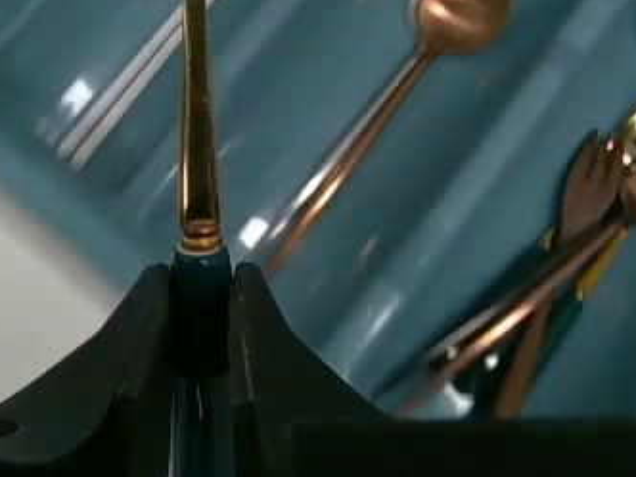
true distance the copper spoon seen at (462, 6) to the spot at (286, 384) (mm) ... 357
range to the spot at (545, 276) (mm) ... 387
the spot at (453, 127) depth value (mm) ... 404
the copper spoon seen at (462, 6) depth (mm) ... 407
straight-line distance the spot at (219, 431) to the spot at (240, 2) (mm) ... 335
range to the spot at (370, 27) (mm) ... 416
the spot at (286, 384) distance to camera (mm) ... 89
depth difference (the spot at (240, 2) farther than the spot at (219, 431)) (mm) ... 288
